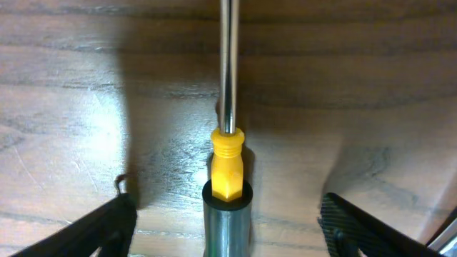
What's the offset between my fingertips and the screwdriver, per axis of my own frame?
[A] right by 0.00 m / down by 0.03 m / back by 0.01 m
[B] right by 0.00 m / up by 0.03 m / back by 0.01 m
[B]
